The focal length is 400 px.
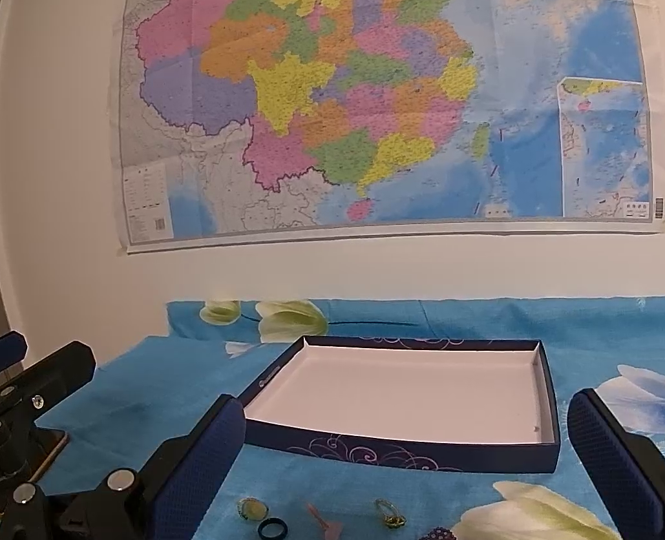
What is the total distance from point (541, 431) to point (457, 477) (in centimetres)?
9.3

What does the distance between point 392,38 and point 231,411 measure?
0.523 m

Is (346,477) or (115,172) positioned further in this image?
(115,172)

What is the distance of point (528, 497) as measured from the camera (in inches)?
8.87

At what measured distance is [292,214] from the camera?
0.591m

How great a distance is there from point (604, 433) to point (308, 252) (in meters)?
0.537

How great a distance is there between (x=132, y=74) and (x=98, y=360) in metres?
0.692

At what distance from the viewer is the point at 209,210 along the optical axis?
2.119 ft

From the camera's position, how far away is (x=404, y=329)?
0.537m

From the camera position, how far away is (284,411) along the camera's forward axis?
0.397 m

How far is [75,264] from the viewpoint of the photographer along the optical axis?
84.2cm

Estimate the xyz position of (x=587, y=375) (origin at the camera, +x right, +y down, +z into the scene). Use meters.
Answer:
(0.273, 0.115, 0.354)

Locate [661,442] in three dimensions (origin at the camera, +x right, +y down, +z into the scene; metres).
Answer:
(0.272, 0.148, 0.225)

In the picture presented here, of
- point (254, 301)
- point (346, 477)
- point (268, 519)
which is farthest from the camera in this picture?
point (254, 301)

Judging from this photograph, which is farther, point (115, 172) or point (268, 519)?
point (115, 172)

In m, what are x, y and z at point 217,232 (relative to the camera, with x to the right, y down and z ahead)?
(-0.196, -0.064, 0.649)

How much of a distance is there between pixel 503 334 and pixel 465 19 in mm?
435

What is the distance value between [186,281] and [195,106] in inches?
12.20

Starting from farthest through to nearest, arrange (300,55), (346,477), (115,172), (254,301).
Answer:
(115,172) → (254,301) → (300,55) → (346,477)

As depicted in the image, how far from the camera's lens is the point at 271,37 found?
0.534 metres

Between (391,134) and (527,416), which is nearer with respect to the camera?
(527,416)

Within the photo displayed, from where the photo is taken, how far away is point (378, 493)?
0.267 meters

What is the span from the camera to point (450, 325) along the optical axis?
513 millimetres
